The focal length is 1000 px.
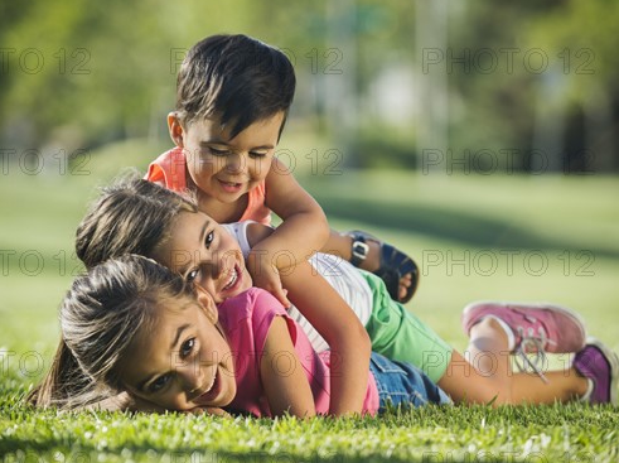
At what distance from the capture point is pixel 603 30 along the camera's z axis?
33227mm

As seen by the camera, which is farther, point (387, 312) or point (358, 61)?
point (358, 61)

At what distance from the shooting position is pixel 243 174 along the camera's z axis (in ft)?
13.5

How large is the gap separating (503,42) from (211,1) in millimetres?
14716

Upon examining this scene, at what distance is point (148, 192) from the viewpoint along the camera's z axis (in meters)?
3.80

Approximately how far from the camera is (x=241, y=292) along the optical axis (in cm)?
372

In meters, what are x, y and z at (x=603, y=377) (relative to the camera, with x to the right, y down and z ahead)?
(1.36, 0.68, 4.65)

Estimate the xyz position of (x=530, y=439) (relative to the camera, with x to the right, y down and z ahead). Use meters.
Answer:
(0.68, 0.64, 3.07)

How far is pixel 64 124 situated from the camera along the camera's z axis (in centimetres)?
3093

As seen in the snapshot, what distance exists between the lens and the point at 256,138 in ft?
13.4

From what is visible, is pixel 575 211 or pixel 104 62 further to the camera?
pixel 104 62

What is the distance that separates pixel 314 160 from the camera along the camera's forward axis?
102ft

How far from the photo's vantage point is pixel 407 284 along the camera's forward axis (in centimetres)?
485

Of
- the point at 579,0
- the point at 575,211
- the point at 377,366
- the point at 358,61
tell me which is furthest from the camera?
the point at 358,61

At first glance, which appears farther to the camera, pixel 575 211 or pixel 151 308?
pixel 575 211

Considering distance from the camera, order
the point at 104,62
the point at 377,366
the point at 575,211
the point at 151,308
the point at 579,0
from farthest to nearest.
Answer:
the point at 579,0 > the point at 104,62 > the point at 575,211 > the point at 377,366 > the point at 151,308

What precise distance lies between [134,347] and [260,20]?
1234 inches

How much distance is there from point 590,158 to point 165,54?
62.5 ft

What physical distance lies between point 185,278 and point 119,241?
0.32 metres

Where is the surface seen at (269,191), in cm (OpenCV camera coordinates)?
(-18, -18, 435)

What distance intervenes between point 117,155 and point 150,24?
4.03 meters

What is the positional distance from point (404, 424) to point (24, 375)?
7.66 ft

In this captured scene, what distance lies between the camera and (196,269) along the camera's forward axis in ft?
11.9
